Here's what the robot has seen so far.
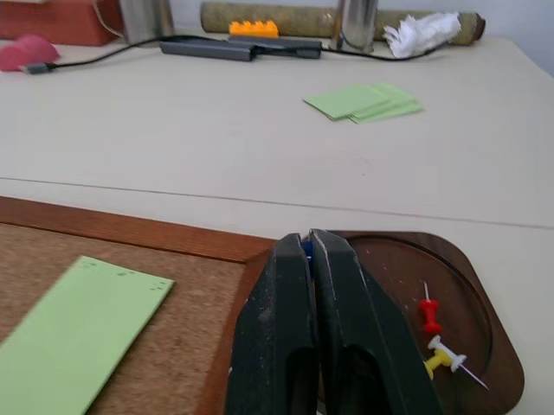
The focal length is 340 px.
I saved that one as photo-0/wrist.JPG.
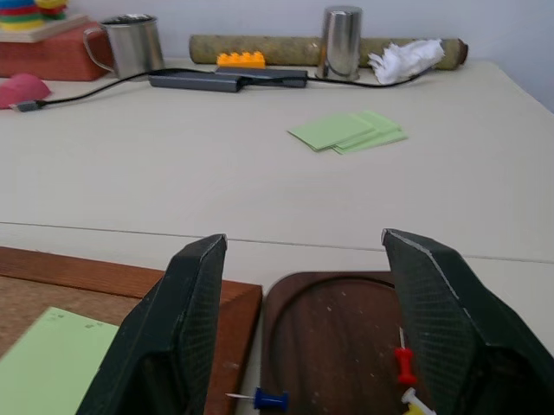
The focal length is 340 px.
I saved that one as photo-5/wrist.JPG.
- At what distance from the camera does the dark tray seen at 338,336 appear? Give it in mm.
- Approximately 155 millimetres.
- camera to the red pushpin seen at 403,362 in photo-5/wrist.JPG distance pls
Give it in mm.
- Approximately 140 millimetres.
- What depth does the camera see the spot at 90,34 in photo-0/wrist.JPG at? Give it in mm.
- Approximately 488 millimetres.
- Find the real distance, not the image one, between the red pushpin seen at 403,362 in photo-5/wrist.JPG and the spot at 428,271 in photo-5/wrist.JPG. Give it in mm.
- Approximately 84 millimetres.
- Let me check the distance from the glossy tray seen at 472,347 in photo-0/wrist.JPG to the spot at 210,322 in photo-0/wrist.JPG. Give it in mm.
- Approximately 109 millimetres.
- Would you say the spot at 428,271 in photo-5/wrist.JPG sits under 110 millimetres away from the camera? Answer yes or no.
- Yes.
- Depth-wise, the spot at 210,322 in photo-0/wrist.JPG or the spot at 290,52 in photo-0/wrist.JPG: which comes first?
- The spot at 210,322 in photo-0/wrist.JPG.
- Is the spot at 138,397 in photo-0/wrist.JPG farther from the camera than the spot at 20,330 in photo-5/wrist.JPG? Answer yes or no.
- No.
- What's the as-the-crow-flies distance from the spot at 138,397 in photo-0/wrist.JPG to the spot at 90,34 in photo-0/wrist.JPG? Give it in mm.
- Approximately 529 millimetres.
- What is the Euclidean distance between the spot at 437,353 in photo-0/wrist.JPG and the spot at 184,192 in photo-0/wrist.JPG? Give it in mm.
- Approximately 172 millimetres.
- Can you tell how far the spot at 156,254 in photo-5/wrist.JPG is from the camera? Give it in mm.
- Approximately 213 millimetres.
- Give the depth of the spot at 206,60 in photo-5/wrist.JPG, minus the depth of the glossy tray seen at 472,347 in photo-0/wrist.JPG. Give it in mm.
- 434 millimetres.
